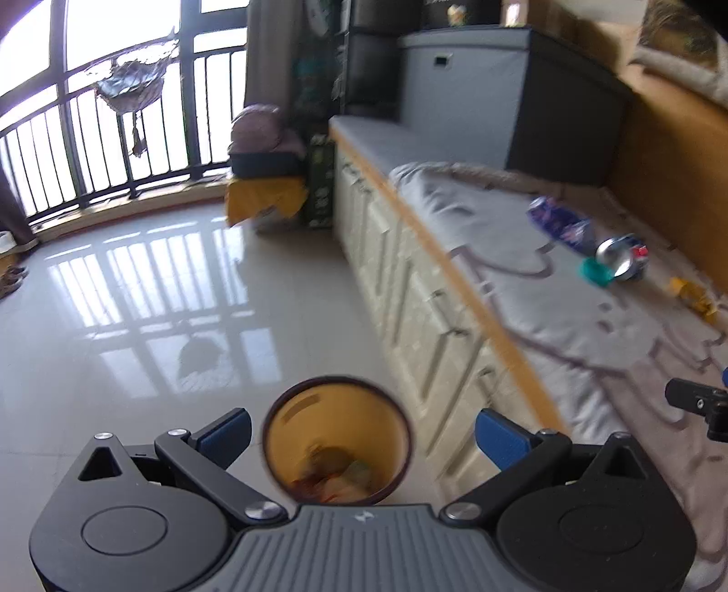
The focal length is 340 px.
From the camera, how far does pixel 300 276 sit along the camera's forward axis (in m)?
1.269

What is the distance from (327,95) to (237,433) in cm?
171.5

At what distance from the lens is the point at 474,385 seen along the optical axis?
478mm

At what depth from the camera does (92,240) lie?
1468 mm

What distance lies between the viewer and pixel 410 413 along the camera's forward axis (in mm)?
778

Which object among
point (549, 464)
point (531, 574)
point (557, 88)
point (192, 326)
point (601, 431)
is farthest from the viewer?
point (192, 326)

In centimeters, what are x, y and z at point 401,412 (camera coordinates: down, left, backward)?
(13.7, -6.5, -56.7)

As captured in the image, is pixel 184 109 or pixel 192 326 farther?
pixel 184 109

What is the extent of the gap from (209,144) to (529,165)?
177.0 cm

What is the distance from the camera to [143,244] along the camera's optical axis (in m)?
1.424

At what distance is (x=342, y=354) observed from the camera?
3.288 feet

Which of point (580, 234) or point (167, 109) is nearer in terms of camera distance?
point (580, 234)

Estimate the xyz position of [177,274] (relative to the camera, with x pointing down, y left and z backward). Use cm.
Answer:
(-23.7, 77.3, -124.6)

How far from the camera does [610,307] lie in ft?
1.133

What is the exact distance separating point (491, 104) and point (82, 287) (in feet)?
5.614

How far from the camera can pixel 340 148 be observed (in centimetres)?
109.6

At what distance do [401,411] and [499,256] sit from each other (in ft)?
1.007

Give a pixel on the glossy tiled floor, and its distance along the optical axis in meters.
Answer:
[182, 296], 1.151 meters

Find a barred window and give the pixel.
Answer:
(114, 137)
